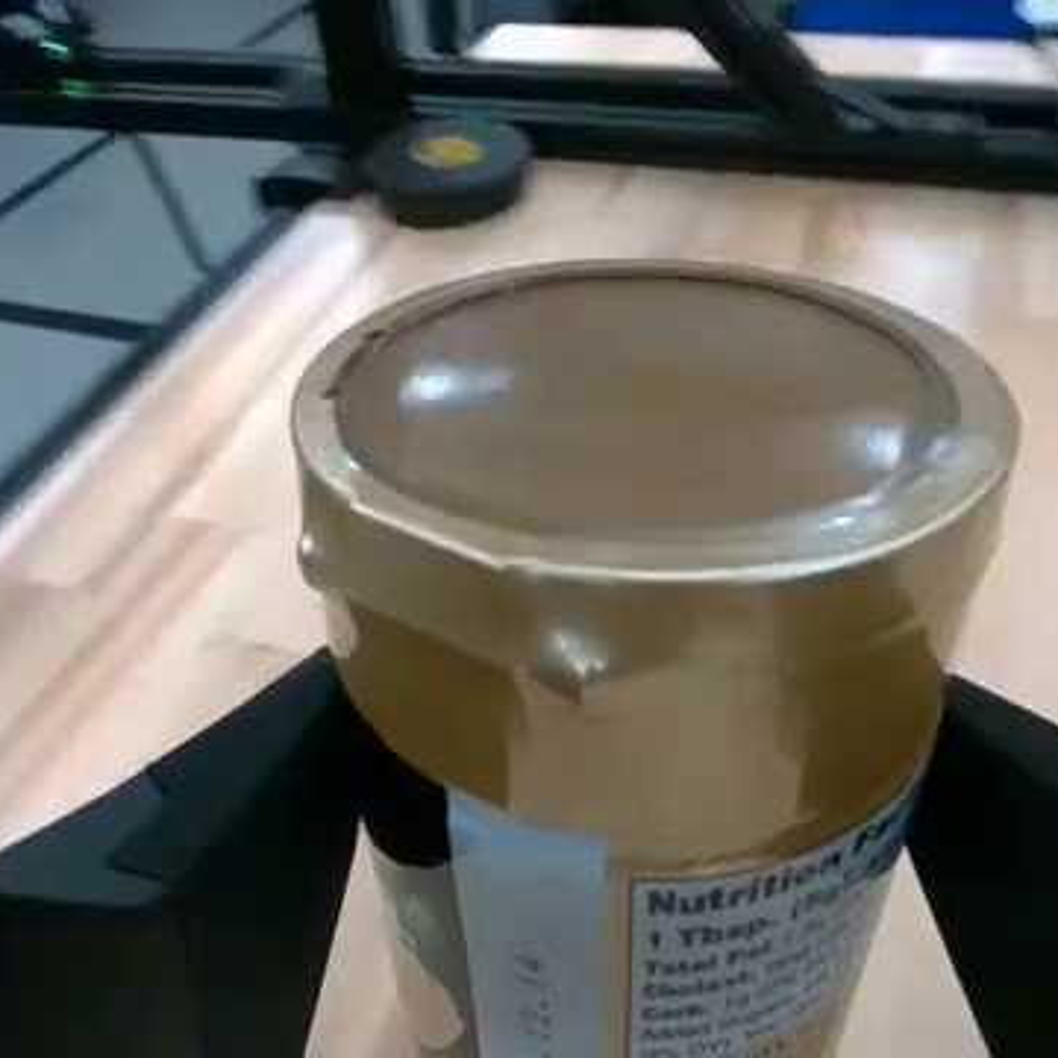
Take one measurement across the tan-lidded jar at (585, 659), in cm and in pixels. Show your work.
Physical span ≈ 4.6 cm
Endpoints: (339, 659), (944, 659)
Span in pixels = 944 − 339 = 605 px
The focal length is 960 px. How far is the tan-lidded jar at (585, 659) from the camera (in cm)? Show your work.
Depth = focal length × physical span / span in pixels = 960 × 4.6 / 605 = 7.3 cm
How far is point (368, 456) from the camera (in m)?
0.072
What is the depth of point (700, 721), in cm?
6.3
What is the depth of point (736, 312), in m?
0.092
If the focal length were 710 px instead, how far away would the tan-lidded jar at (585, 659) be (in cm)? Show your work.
Depth = focal length × physical span / span in pixels = 710 × 4.6 / 605 = 5.4 cm
